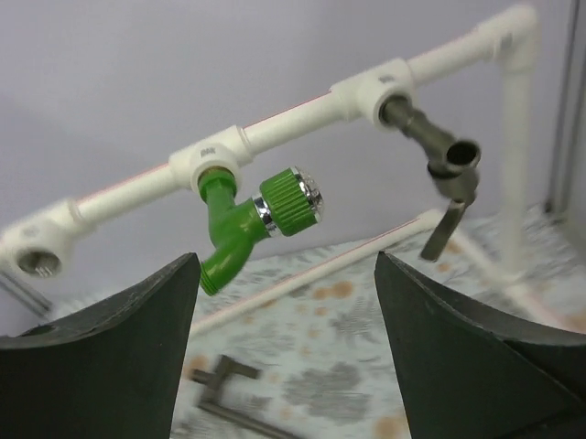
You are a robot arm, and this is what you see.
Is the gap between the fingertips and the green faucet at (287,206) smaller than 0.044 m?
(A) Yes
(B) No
(B)
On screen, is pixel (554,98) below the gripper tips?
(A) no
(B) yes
(A)
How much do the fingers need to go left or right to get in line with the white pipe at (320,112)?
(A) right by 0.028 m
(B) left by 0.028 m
(A)
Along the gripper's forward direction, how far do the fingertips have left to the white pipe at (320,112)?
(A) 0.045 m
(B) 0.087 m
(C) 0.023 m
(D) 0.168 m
(D)
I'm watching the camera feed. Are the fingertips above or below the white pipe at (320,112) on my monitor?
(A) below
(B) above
(A)
